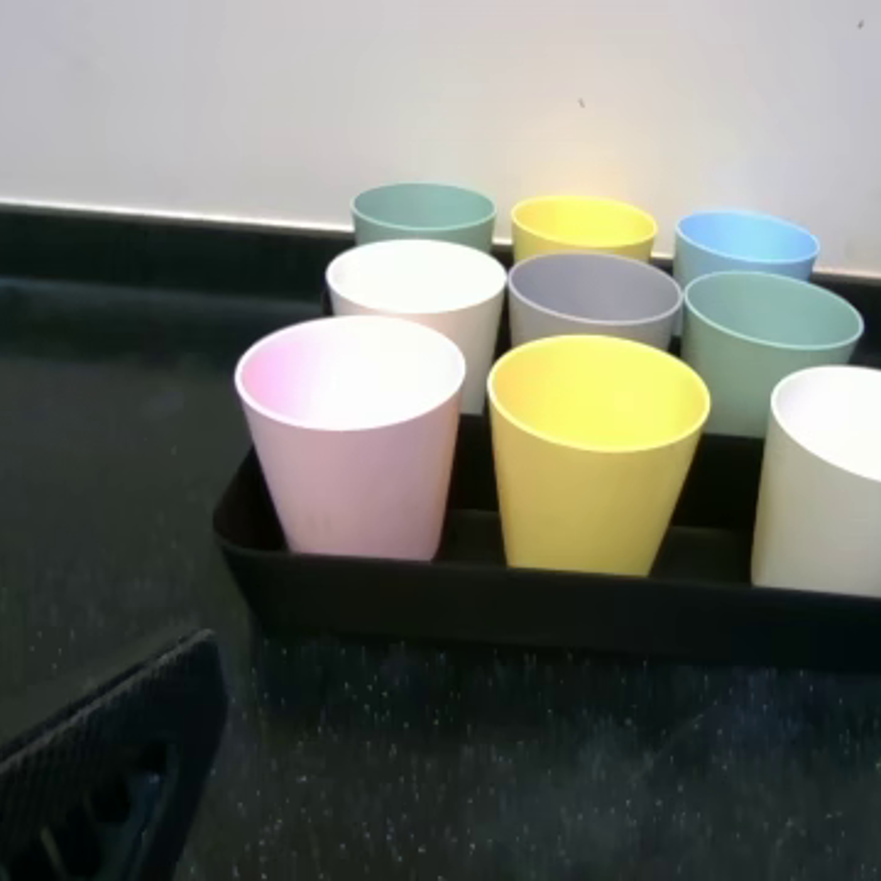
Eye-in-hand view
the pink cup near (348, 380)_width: 2.5 inches
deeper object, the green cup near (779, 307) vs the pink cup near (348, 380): the green cup
